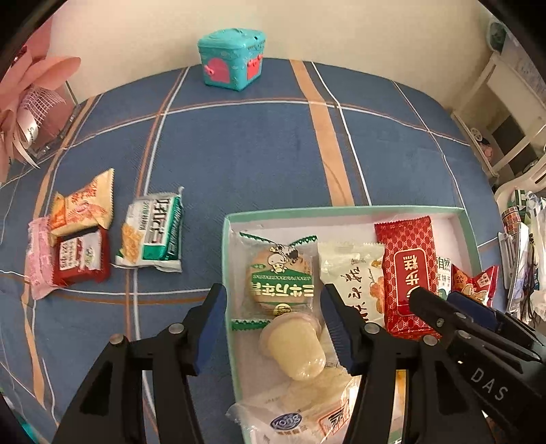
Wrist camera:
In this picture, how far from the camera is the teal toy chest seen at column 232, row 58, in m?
0.195 meters
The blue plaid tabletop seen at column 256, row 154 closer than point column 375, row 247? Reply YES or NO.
NO
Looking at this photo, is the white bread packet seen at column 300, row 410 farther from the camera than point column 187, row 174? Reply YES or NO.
NO
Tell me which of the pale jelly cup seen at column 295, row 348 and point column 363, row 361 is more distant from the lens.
the pale jelly cup seen at column 295, row 348
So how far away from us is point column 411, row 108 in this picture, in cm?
28.8 centimeters
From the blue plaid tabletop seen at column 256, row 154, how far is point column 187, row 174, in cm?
7.4 centimeters
